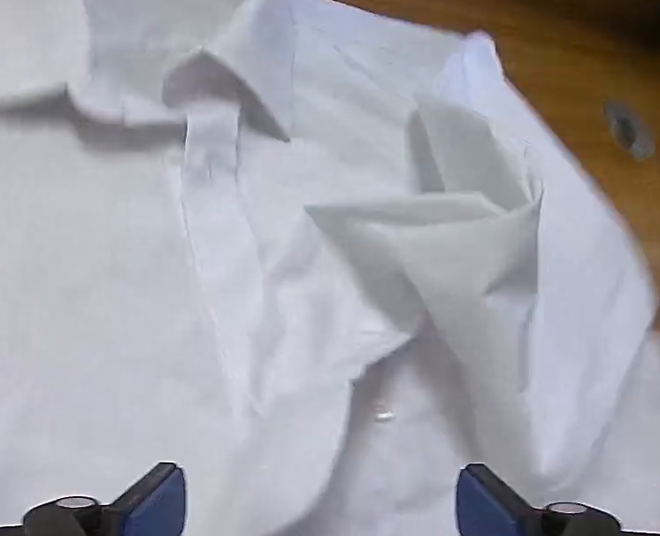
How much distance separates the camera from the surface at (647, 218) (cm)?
approximately 45.4 cm

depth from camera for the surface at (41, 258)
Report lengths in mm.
approximately 249 mm

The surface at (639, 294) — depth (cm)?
approximately 35.3 cm

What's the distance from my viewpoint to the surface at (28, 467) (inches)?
approximately 8.3 in

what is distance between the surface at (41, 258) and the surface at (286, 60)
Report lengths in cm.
approximately 16.4 cm

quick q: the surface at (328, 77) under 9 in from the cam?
nope

